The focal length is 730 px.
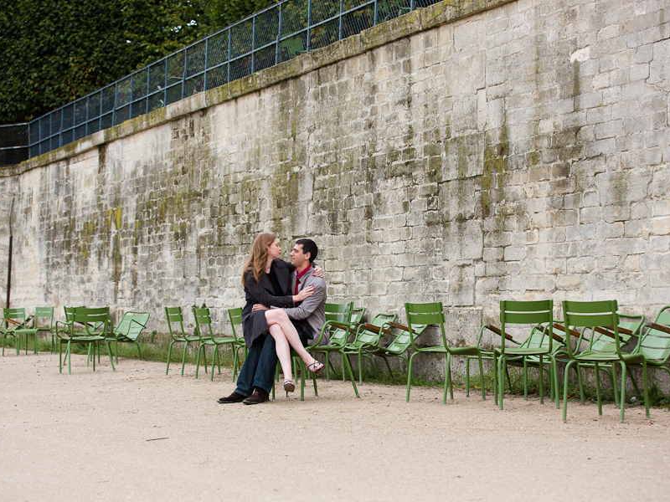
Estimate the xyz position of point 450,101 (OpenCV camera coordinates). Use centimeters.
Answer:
(129, -166, 813)

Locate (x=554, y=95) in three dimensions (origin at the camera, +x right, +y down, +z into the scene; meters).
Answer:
(2.13, -1.51, 7.13)

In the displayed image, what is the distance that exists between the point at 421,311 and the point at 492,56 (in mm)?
3048

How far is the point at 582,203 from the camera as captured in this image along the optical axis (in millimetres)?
6847

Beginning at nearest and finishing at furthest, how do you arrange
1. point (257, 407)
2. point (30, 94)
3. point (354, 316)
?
point (257, 407) < point (354, 316) < point (30, 94)

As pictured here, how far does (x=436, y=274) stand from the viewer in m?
8.20

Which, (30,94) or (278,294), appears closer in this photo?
(278,294)

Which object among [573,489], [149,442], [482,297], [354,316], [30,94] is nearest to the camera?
[573,489]

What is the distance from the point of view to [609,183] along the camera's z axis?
6650 mm

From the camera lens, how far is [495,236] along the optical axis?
7.62 meters

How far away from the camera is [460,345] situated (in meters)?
7.86

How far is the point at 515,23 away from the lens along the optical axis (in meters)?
7.53

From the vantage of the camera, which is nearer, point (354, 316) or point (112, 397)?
point (112, 397)

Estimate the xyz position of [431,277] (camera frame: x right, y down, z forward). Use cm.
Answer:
(109, 30, 826)

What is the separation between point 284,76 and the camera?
10438 mm

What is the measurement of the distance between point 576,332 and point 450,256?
205 centimetres

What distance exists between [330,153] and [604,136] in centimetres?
386

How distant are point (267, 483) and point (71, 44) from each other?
62.2ft

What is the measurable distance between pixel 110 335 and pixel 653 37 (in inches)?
316

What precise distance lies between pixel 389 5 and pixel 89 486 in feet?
23.8

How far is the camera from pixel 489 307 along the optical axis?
7.62m

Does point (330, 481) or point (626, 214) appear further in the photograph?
point (626, 214)

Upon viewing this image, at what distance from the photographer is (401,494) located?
3.34 metres
